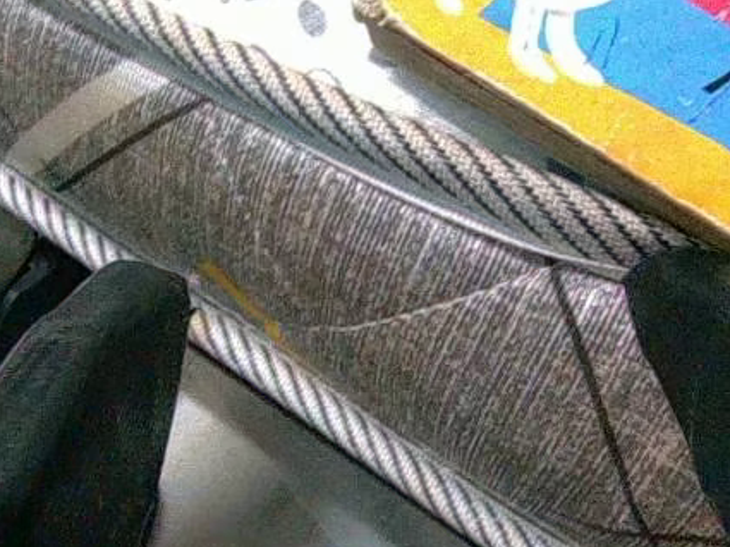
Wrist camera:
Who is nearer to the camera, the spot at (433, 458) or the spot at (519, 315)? The spot at (519, 315)
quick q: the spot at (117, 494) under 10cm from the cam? Yep
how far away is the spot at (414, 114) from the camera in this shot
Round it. About 11cm
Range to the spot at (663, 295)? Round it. About 9cm
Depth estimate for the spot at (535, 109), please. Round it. About 10cm
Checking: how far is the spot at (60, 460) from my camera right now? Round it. About 6cm
